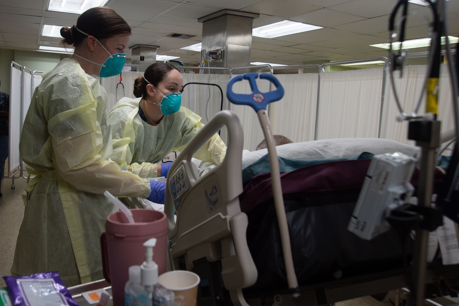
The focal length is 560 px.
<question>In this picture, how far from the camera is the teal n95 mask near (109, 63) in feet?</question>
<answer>6.6 ft</answer>
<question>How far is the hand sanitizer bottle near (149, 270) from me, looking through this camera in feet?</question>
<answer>3.4 ft</answer>
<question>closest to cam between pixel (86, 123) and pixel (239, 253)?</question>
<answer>Pixel (239, 253)</answer>
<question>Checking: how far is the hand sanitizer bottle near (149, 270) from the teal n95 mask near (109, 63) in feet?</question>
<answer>3.8 ft</answer>
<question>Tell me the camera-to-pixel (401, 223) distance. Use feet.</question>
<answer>3.4 ft</answer>
